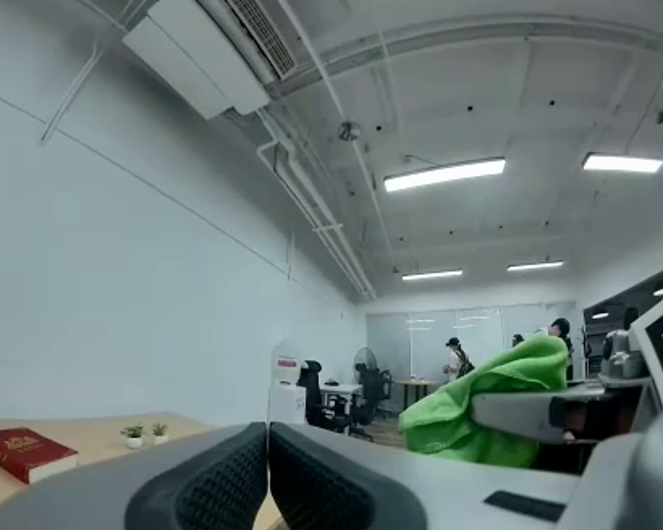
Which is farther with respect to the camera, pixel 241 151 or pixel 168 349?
pixel 241 151

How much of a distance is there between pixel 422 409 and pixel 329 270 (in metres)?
4.30

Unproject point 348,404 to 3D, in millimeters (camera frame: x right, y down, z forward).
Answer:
(292, 1790, 2919)

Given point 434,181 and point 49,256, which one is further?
point 434,181

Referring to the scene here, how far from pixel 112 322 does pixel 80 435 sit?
623mm

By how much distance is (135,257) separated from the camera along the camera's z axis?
3.670 ft

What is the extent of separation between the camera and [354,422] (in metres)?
2.88

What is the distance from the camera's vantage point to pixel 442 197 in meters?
4.04

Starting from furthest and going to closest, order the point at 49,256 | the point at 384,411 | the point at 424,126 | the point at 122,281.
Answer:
the point at 384,411
the point at 424,126
the point at 122,281
the point at 49,256

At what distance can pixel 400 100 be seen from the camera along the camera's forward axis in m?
2.46

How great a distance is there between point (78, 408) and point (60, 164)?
1265 mm

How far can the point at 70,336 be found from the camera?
0.68m

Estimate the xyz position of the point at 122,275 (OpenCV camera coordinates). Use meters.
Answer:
(-1.124, 0.025, 1.019)

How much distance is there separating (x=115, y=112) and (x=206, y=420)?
224.7cm

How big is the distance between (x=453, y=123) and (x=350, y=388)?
3.54 m

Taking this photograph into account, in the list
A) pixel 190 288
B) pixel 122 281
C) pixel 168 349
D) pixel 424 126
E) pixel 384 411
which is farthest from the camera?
pixel 384 411

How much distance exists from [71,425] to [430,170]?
3106 millimetres

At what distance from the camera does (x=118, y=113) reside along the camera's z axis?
1.10 meters

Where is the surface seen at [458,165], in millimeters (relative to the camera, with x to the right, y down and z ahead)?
(1203, -929, 2249)

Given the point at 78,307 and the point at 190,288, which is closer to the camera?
the point at 78,307

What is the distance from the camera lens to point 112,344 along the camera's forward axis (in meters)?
0.88

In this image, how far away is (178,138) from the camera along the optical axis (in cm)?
160.0

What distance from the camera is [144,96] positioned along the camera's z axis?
1311 mm
